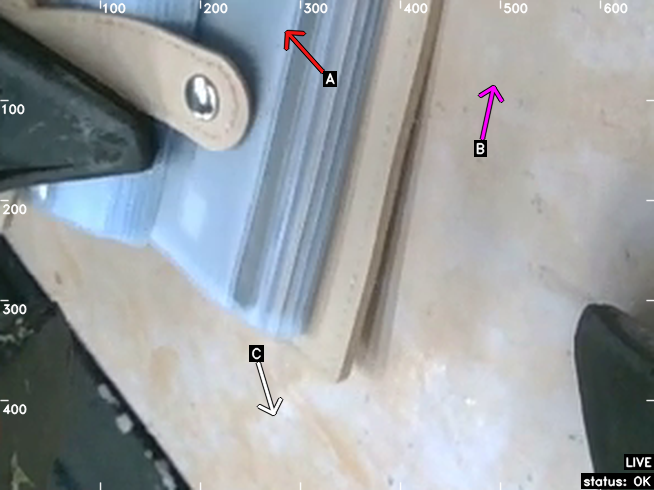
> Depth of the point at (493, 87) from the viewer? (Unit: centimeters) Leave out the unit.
16.4
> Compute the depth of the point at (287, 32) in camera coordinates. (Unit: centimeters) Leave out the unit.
18.0
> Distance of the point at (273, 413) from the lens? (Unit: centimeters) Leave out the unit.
25.1
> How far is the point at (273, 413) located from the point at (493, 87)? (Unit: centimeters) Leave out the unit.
12.0
